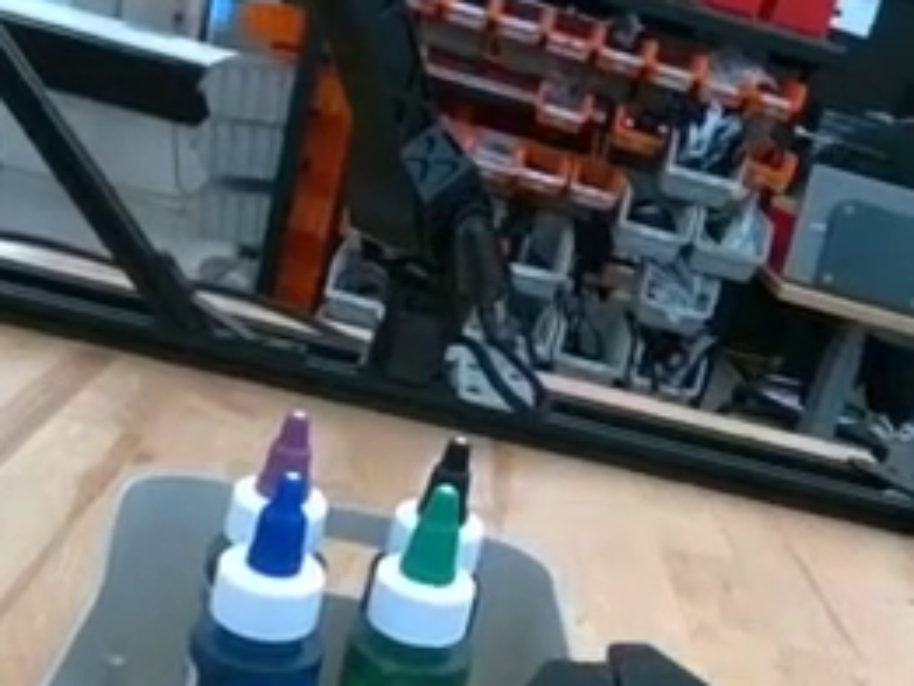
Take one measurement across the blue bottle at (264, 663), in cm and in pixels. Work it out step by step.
Real size: about 3.2 cm
Edges: (192, 658), (321, 668)
Size in the image = sqrt((321 - 192)^2 + (668 - 658)^2) = 129 px
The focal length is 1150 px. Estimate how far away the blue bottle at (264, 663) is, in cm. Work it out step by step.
Distance from the camera = focal length * real size / size in the image = 1150 * 3.2 / 129 = 28.5 cm
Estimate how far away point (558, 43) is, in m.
2.15
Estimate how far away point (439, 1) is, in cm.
212.8
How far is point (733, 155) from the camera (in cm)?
219.8
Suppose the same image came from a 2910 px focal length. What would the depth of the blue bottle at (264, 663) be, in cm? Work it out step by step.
Distance from the camera = focal length * real size / size in the image = 2910 * 3.2 / 129 = 72.2 cm
